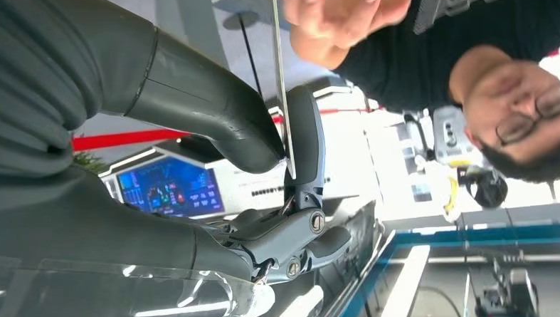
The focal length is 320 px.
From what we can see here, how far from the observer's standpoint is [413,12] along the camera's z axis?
71.2 centimetres

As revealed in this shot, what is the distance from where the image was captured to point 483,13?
0.66 metres

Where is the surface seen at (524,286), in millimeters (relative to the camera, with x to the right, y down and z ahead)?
(1220, 641, 1546)

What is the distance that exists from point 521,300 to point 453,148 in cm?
83.3

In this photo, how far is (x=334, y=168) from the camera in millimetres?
5442

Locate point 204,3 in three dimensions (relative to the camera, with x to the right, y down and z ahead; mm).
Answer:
(-329, -677, 1388)

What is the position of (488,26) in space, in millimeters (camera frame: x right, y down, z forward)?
(438, -276, 655)

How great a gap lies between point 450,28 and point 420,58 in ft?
0.28

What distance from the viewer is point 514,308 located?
1.58 m

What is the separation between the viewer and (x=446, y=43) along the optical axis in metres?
0.69

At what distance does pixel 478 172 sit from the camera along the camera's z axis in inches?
70.06

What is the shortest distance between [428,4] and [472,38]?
12.4cm

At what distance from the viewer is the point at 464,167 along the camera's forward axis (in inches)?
72.26

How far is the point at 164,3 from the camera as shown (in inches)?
51.65

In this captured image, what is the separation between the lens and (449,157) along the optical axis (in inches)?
70.98
